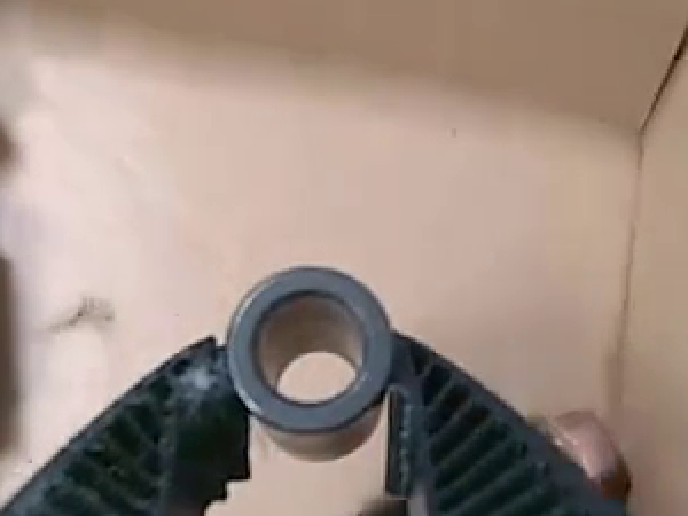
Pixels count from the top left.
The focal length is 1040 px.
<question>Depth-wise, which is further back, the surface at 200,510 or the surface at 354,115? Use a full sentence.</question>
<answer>Measured from the camera, the farther of the surface at 200,510 and the surface at 354,115 is the surface at 354,115.</answer>
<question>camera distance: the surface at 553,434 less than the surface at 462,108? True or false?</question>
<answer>True.</answer>
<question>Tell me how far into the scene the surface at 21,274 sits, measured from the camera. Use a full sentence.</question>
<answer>From the lens, the surface at 21,274 is about 185 millimetres away.</answer>
